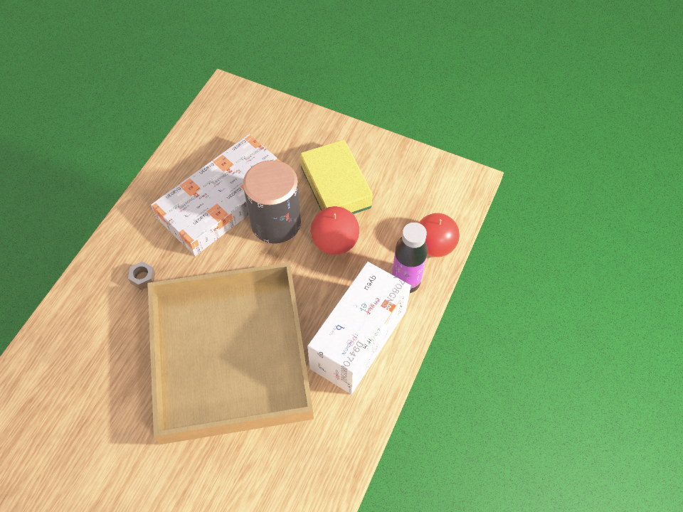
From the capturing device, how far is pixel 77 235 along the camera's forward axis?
1.935 meters

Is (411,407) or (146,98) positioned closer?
(411,407)

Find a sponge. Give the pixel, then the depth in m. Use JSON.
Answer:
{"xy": [336, 178], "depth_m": 1.051}

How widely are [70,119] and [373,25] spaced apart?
3.322ft

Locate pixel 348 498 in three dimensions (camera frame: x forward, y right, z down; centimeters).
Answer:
(85.7, 0.9, 29.4)

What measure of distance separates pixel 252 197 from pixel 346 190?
15.8 cm

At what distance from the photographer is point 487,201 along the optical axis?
107.5 centimetres

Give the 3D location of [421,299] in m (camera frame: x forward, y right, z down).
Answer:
(0.992, 0.112, 0.060)

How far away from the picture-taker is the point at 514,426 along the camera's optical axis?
5.513 feet

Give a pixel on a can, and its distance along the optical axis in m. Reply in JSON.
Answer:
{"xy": [272, 201], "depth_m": 0.941}

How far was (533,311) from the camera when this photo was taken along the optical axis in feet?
6.007

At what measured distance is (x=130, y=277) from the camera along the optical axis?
986 millimetres

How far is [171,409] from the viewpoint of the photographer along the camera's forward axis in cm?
90.8

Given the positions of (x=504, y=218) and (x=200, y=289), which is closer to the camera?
(x=200, y=289)

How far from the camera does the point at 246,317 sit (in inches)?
38.29

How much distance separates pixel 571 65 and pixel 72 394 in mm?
1898

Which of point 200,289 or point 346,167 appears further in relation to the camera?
point 346,167

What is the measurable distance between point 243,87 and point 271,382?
0.523 m

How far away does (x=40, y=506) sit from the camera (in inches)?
33.47
